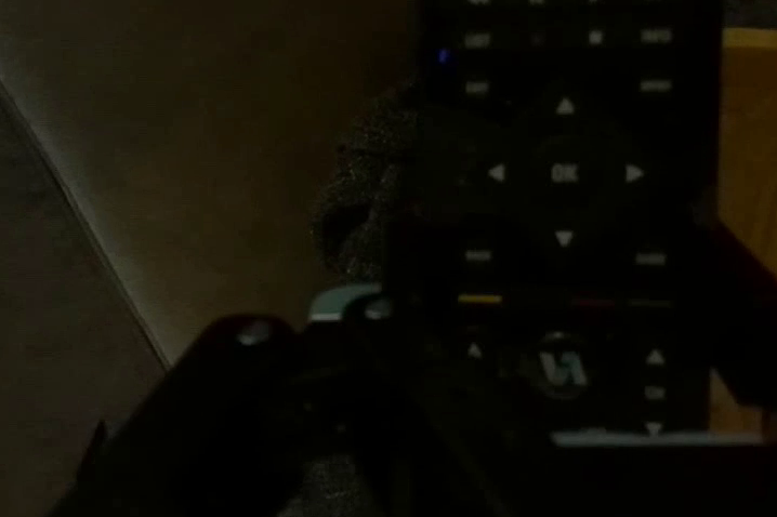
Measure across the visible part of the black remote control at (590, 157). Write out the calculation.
Actual size ≈ 5.7 cm
Edges: (418, 151), (717, 162)
Apparent size = √((717 − 418)² + (162 − 151)²) = 299 px
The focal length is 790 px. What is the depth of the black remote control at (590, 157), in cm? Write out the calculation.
Distance = focal length × actual size ÷ apparent size = 790 × 5.7 ÷ 299 = 15.1 cm
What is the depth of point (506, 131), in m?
0.152
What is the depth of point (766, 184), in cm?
42.0
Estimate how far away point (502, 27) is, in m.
0.151
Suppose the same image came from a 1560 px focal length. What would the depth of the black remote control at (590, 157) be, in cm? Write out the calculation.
Distance = focal length × actual size ÷ apparent size = 1560 × 5.7 ÷ 299 = 29.7 cm
